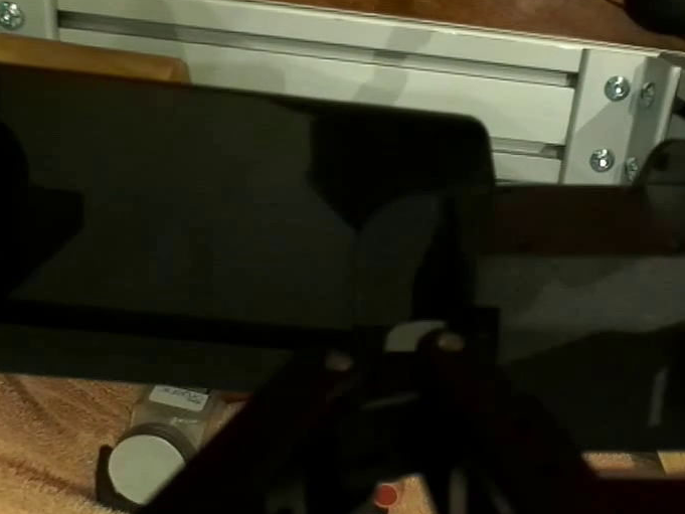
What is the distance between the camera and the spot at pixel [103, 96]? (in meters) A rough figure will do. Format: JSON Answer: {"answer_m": 0.18}
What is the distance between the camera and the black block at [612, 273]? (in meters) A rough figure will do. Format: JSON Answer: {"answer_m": 0.14}
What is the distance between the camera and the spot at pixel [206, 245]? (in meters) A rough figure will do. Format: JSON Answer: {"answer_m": 0.19}
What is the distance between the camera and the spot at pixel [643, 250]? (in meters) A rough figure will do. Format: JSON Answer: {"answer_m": 0.14}
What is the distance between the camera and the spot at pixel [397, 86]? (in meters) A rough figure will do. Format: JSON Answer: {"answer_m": 0.39}
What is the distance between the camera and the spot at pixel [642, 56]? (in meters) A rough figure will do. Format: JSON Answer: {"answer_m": 0.37}
